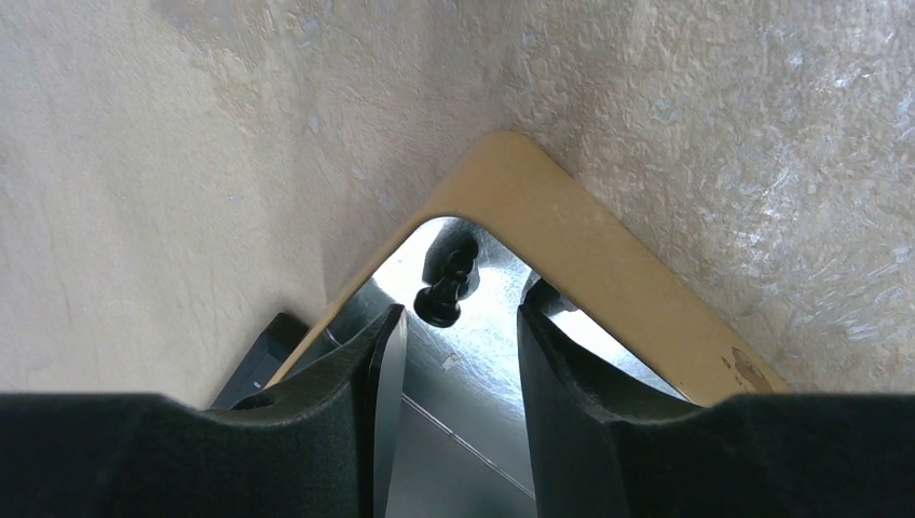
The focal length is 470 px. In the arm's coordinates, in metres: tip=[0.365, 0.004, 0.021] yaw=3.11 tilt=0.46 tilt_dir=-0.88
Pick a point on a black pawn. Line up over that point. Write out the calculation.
Black pawn: pixel (436, 307)
Going straight down, the gripper lands at: (468, 300)
Offset right in the picture ≈ -0.002 m
Offset up in the picture ≈ 0.012 m
Picture right, in the arm's axes = (cos(yaw), sin(yaw)) = (cos(3.11), sin(3.11)) = (-1.000, 0.032)
Picture up, in the arm's axes = (-sin(yaw), cos(yaw)) = (-0.032, -1.000)
Move = offset right × picture right + offset up × picture up = -0.002 × (-1.000, 0.032) + 0.012 × (-0.032, -1.000) = (0.002, -0.012) m
New position = tip + move = (0.365, 0.004) + (0.002, -0.012) = (0.367, -0.008) m
Length of the move = √(0.002² + (-0.012)²) = 0.012 m
Lined up to begin with (within 0.02 m)? 0.012 < 0.02, so yes
